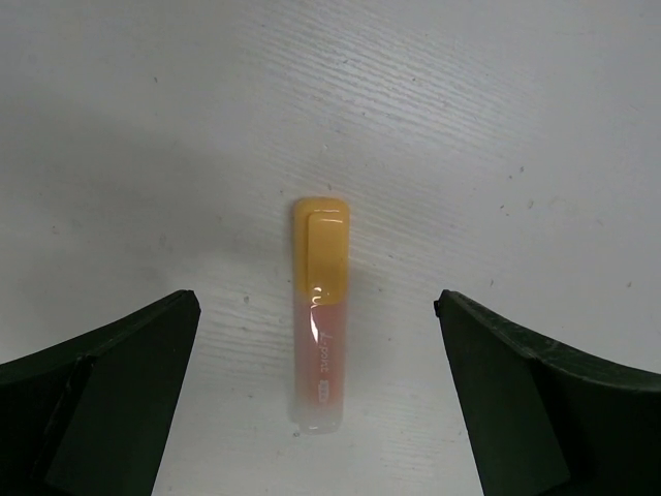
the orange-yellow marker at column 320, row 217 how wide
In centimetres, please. About 2.3 cm, judging by the image.
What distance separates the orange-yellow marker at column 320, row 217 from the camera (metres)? Estimated at 0.167 m.
